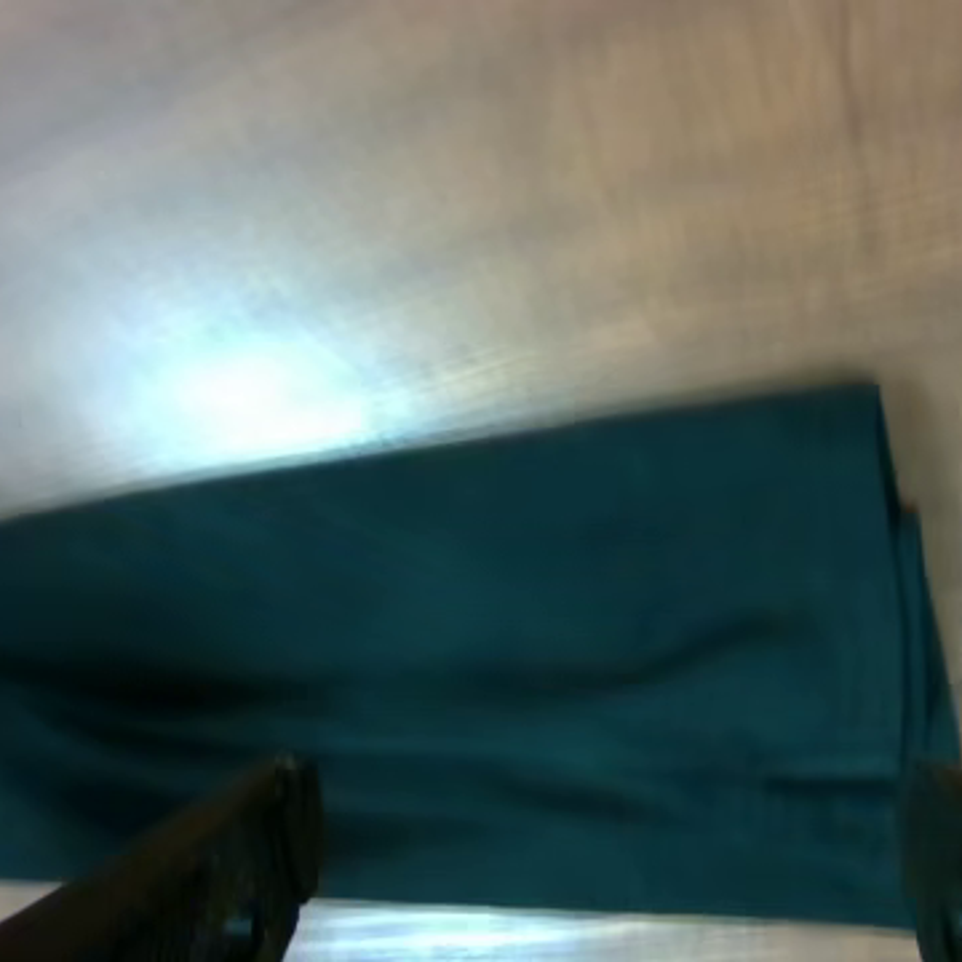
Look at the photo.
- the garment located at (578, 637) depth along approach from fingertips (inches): 7.0
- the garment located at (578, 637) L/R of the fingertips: left
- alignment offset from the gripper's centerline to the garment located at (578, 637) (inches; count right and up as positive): -0.5, -4.1
